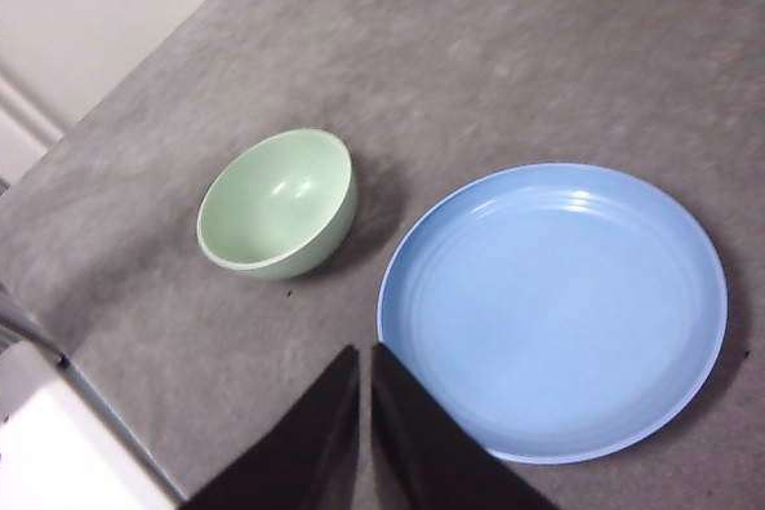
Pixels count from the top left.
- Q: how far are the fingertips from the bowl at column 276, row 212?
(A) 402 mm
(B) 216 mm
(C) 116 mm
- A
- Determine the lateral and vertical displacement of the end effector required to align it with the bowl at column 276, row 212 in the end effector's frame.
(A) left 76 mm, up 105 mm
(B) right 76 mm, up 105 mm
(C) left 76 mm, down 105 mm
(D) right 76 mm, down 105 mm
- C
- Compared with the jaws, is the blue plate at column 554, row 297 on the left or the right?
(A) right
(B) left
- A
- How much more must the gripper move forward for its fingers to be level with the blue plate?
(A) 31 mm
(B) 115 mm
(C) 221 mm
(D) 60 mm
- C
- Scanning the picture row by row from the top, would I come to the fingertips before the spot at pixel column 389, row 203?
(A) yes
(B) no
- B
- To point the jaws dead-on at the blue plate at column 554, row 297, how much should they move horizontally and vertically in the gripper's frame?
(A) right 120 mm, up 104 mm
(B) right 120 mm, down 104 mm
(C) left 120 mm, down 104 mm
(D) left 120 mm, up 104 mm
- B
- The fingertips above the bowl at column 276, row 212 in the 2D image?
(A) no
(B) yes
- A
